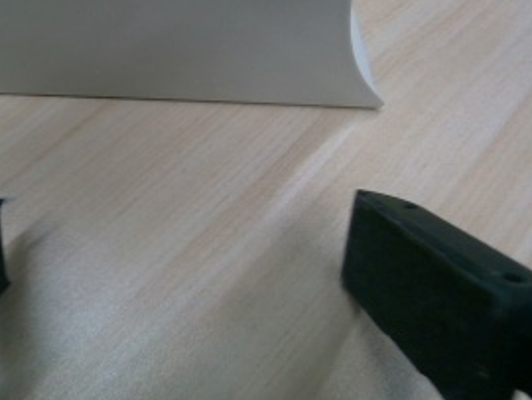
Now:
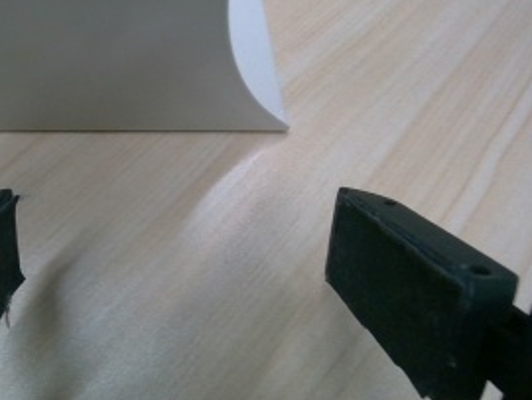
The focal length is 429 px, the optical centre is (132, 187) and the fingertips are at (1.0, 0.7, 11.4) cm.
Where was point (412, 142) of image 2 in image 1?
[521, 126]
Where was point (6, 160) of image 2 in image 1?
[69, 127]
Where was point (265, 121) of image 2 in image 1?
[359, 96]
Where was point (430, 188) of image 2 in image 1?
out of view
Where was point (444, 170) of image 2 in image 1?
out of view
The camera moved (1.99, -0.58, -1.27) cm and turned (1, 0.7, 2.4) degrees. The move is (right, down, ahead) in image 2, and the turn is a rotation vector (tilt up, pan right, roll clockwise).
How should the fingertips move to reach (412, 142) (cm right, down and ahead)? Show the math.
In image 1: (521, 126)
Lens distortion: small
Without the rotation = (521, 126) rotated by (-1, -0.7, -2.4) degrees = (508, 118)
Shift in x = 508 - 412 = 96 px
Pixels from centre = 508 - 132 = 376 px
Depth = (focal length * move right - pixels from centre * move ahead) / shift = (429 * 1.99 - 376 * (-1.27)) / 96 = (853.71 - (-477.52)) / 96 = 1331.23 / 96 = 13.9 cm
Right of the camera = (x - centre x) * depth / focal length = (412 - 132) * 13.9 / 429 = 9.1 cm
Down from the camera = (y - centre y) * depth / focal length = (142 - 187) * 13.9 / 429 = -1.5 cm
Offset = (right, down, depth) - fingertips = (9.1, -1.5, 13.9) - (1.0, 0.7, 11.4) = (8.1, -2.2, 2.5) cm
Would closing now pinch that exact spot? no
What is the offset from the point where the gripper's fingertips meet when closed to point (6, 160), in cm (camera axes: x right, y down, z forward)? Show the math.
In image 1: (69, 127)
Lens distortion: small
Without the rotation = (69, 127) rotated by (-1, -0.7, -2.4) degrees = (61, 137)
Shift in x = 61 - 6 = 55 px
Pixels from centre = 61 - 132 = -71 px
Depth = (focal length * move right - pixels from centre * move ahead) / shift = (429 * 1.99 - (-71) * (-1.27)) / 55 = (853.71 - 90.17) / 55 = 763.54 / 55 = 13.9 cm
Right of the camera = (x - centre x) * depth / focal length = (6 - 132) * 13.9 / 429 = -4.1 cm
Down from the camera = (y - centre y) * depth / focal length = (160 - 187) * 13.9 / 429 = -0.9 cm
Offset = (right, down, depth) - fingertips = (-4.1, -0.9, 13.9) - (1.0, 0.7, 11.4) = (-5.1, -1.6, 2.5) cm
Would closing now pinch that exact spot? no
